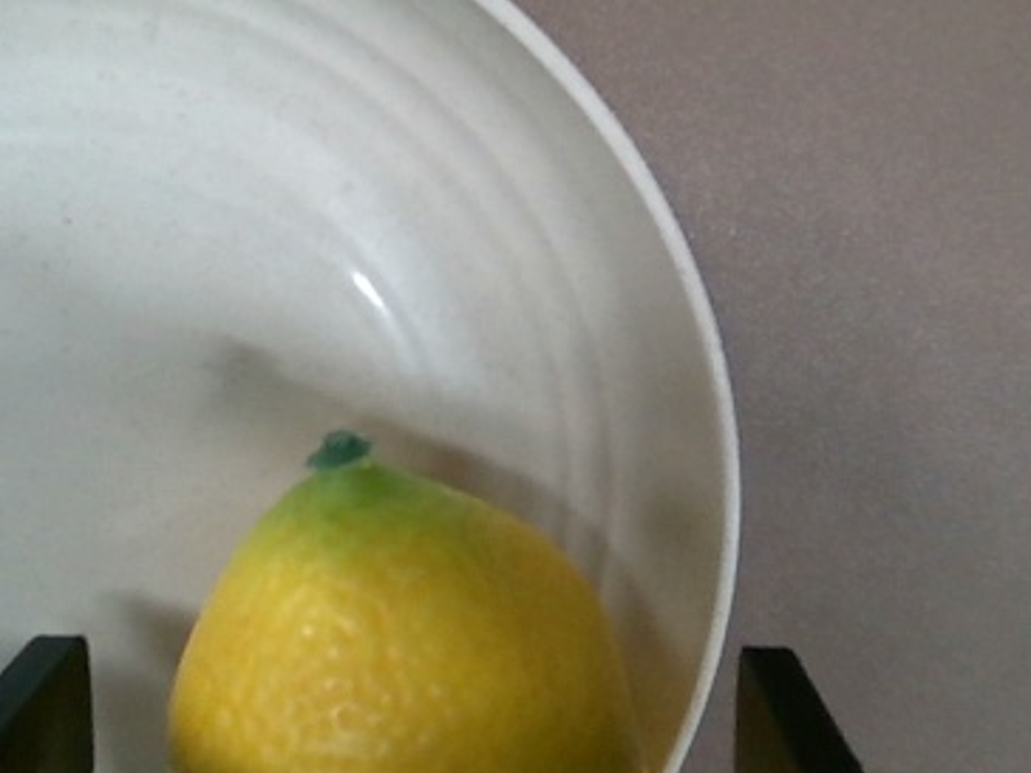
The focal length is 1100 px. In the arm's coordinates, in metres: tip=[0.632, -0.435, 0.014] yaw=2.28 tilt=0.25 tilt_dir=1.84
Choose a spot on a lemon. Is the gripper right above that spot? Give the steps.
Lemon: at (412, 712)
Spot straight below the gripper: (415, 699)
Error right in the image ≈ -0.006 m
Error up in the image ≈ 0.024 m
Image right, in the arm's axes = (cos(yaw), sin(yaw)) = (cos(2.28), sin(2.28)) = (-0.651, 0.759)
Image up, in the arm's axes = (-sin(yaw), cos(yaw)) = (-0.759, -0.651)
Move = error right × image right + error up × image up = -0.006 × (-0.651, 0.759) + 0.024 × (-0.759, -0.651) = (-0.014, -0.020) m
New position = tip + move = (0.632, -0.435) + (-0.014, -0.020) = (0.618, -0.455) m
Distance to move = √((-0.014)² + (-0.020)²) = 0.024 m
Lined up (within 0.02 m)? 0.024 ≥ 0.02, so no
